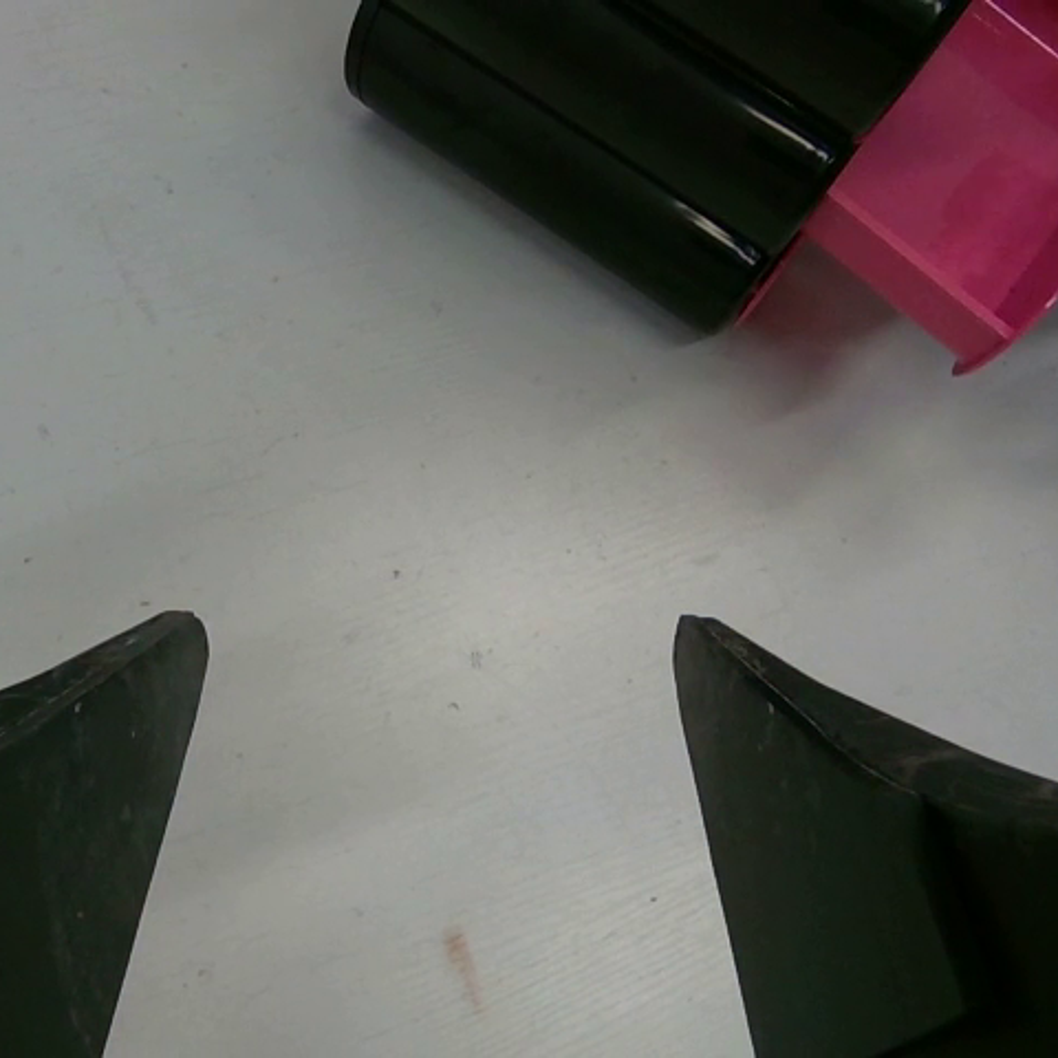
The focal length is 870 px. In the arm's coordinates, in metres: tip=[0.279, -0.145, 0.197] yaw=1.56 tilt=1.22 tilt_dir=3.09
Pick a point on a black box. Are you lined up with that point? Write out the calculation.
Black box: at (594, 133)
Going straight down, the gripper lands at: (393, 741)
Error right in the picture ≈ 0.062 m
Error up in the picture ≈ 0.210 m
Picture right, in the arm's axes = (cos(yaw), sin(yaw)) = (cos(1.56), sin(1.56)) = (0.011, 1.000)
Picture up, in the arm's axes = (-sin(yaw), cos(yaw)) = (-1.000, 0.011)
Move = error right × picture right + error up × picture up = 0.062 × (0.011, 1.000) + 0.210 × (-1.000, 0.011) = (-0.209, 0.064) m
New position = tip + move = (0.279, -0.145) + (-0.209, 0.064) = (0.070, -0.081) m
Length of the move = √((-0.209)² + 0.064²) = 0.219 m
Lined up (within 0.02 m)? 0.219 ≥ 0.02, so no
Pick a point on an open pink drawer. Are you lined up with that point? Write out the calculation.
Open pink drawer: at (990, 199)
Going straight down, the gripper lands at: (393, 741)
Error right in the picture ≈ 0.220 m
Error up in the picture ≈ 0.201 m
Picture right, in the arm's axes = (cos(yaw), sin(yaw)) = (cos(1.56), sin(1.56)) = (0.011, 1.000)
Picture up, in the arm's axes = (-sin(yaw), cos(yaw)) = (-1.000, 0.011)
Move = error right × picture right + error up × picture up = 0.220 × (0.011, 1.000) + 0.201 × (-1.000, 0.011) = (-0.199, 0.222) m
New position = tip + move = (0.279, -0.145) + (-0.199, 0.222) = (0.080, 0.077) m
Length of the move = √((-0.199)² + 0.222²) = 0.298 m
Lined up (within 0.02 m)? 0.298 ≥ 0.02, so no
